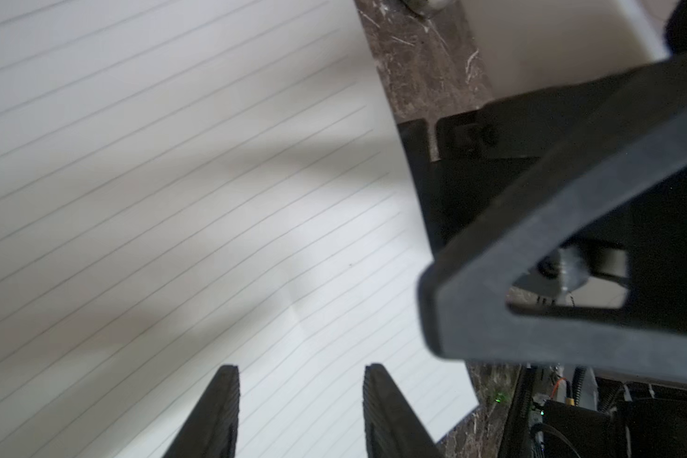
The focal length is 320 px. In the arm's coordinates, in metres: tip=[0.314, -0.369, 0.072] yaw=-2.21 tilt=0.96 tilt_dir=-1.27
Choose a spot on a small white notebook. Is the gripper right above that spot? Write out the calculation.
Small white notebook: pixel (136, 206)
Where the gripper would land: (228, 358)
Error right in the image ≈ -0.042 m
Error up in the image ≈ 0.052 m
Image right, in the arm's axes = (cos(yaw), sin(yaw)) = (cos(-2.21), sin(-2.21)) = (-0.597, -0.803)
Image up, in the arm's axes = (-sin(yaw), cos(yaw)) = (0.803, -0.597)
Move = error right × image right + error up × image up = -0.042 × (-0.597, -0.803) + 0.052 × (0.803, -0.597) = (0.067, 0.003) m
New position = tip + move = (0.314, -0.369) + (0.067, 0.003) = (0.381, -0.366) m
Length of the move = √(0.067² + 0.003²) = 0.067 m
Lined up (within 0.02 m)? 0.067 ≥ 0.02, so no
